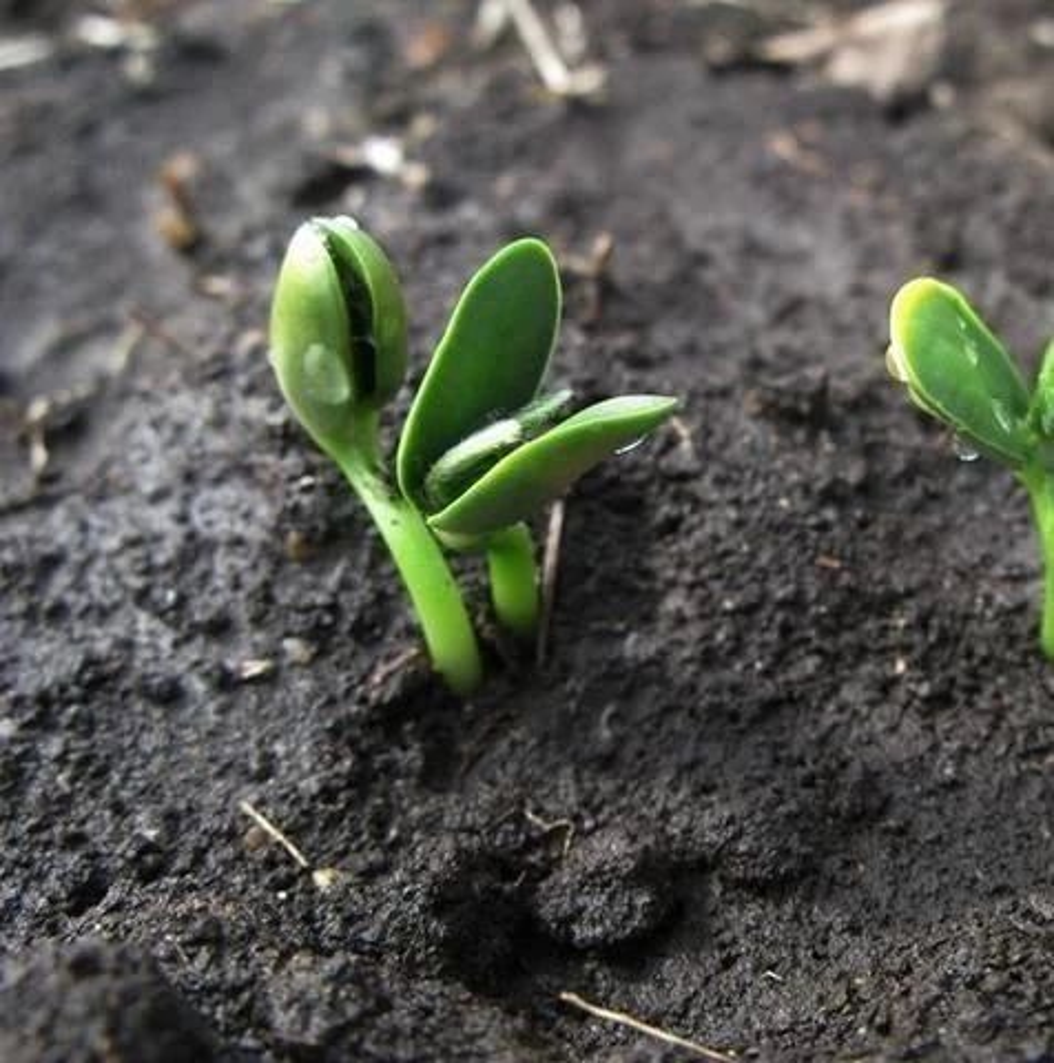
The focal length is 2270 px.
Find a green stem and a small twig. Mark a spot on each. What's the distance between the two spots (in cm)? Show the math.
Green stem: at (415, 561), depth ~ 16.7 cm
Small twig: at (550, 576), depth ~ 18.3 cm
Offset across the image ~ 1.0 cm
Depth offset = 18.3 - 16.7 = 1.6 cm
Distance = sqrt(offset across the image**2 + depth offset**2) = sqrt(1.0**2 + 1.6**2) = 1.9 cm
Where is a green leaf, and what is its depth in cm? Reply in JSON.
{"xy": [483, 357], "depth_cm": 16.2}
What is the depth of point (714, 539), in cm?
18.6
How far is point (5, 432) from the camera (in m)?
0.215
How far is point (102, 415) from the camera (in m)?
0.210
